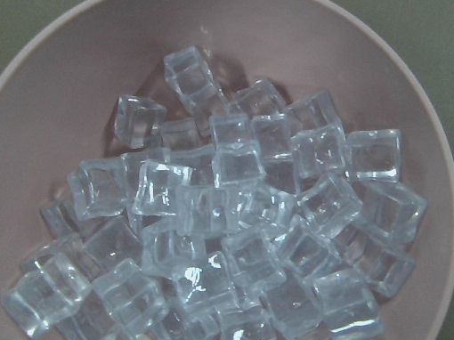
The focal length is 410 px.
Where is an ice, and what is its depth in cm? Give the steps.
Pixel: (139, 117)
Edge pixels: (134, 147), (143, 97)
Span in pixels = sqrt((143 - 134)^2 + (147 - 97)^2) = 51 px
Physical span: about 2.6 cm
Distance from the camera = focal length * physical span / span in pixels = 410 * 2.6 / 51 = 20.9 cm
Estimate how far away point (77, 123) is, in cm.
20.5
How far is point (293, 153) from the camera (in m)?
0.208
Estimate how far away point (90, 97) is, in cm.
20.5
